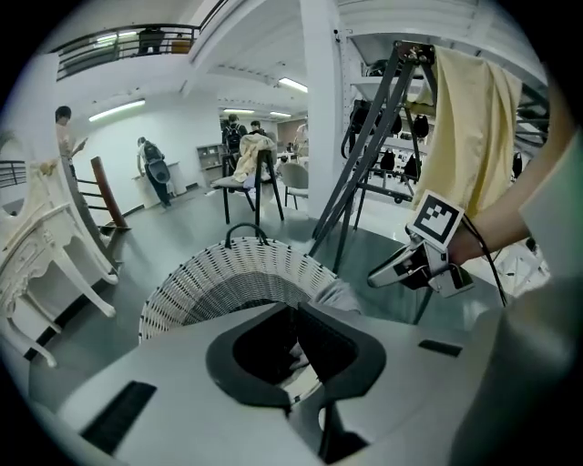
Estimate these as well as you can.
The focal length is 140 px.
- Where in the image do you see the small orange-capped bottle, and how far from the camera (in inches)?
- not visible
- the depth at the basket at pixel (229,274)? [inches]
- 17.2 inches
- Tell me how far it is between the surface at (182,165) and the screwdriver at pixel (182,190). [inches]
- not found
